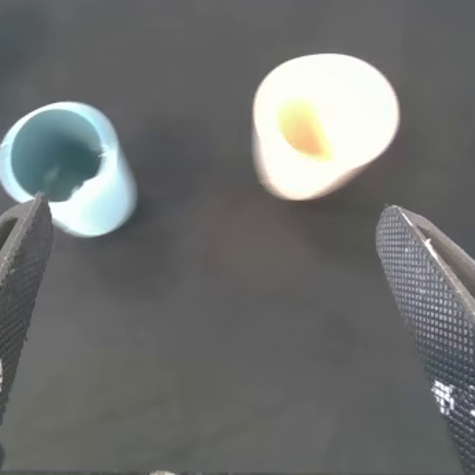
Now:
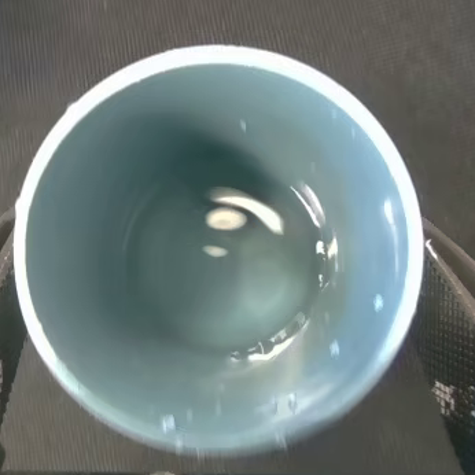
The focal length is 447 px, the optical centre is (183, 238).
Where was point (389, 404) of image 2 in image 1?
[175, 251]
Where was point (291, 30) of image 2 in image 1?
[120, 97]
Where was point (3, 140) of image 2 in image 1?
out of view
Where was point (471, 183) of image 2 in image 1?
[202, 152]
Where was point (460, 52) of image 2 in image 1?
[193, 99]
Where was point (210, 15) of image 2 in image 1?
[83, 94]
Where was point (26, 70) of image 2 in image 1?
out of view
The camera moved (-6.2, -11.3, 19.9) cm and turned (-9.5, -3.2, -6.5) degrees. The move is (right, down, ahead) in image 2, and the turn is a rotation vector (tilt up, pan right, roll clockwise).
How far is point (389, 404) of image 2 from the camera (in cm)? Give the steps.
In image 1: (175, 251)
Lens distortion: small
Without the rotation = (175, 251) rotated by (9.5, 3.2, 6.5) degrees = (203, 177)
Disparity in y = 177 − 404 = -227 px
Pixels from centre = 177 − 238 = -61 px
Depth = (focal length × move down − pixels from centre × move ahead) / disparity = (447 × (-11.3) − (-61) × 19.9) / (-227) = (-5051.1 − (-1213.9)) / (-227) = -3837.2 / (-227) = 16.9 cm
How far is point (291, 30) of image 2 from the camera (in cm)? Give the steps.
In image 1: (120, 97)
Lens distortion: small
Without the rotation = (120, 97) rotated by (9.5, 3.2, 6.5) degrees = (164, 6)
Disparity in x = 164 − 291 = -127 px
Pixels from centre = 164 − 183 = -19 px
Depth = (focal length × move right − pixels from centre × move ahead) / disparity = (447 × (-6.2) − (-19) × 19.9) / (-127) = (-2771.4 − (-378.1)) / (-127) = -2393.3 / (-127) = 18.8 cm
